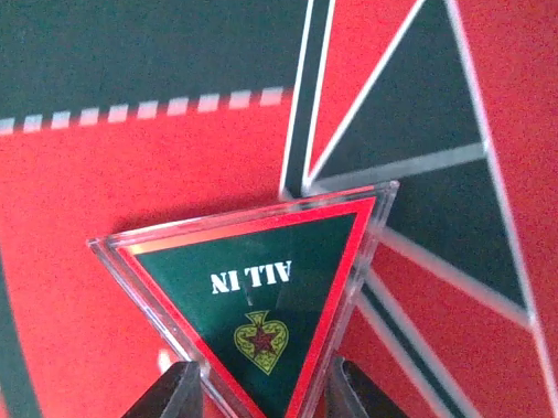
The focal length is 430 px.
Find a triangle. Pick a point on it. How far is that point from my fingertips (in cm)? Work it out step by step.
Where the fingertips would meet: at (263, 385), depth ≈ 9.5 cm
Triangle: at (416, 111), depth ≈ 9.8 cm
Forward = object depth − fingertip depth = 9.8 − 9.5 = 0.3 cm
Right of the fingertips ≈ 3.5 cm
Down from the fingertips ≈ -6.2 cm
Distance = √(forward² + right² + down²) = √(0.3² + 3.5² + (-6.2)²) = 7.1 cm
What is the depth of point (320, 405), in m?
0.100
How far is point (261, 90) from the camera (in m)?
0.102
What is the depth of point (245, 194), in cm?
10.3
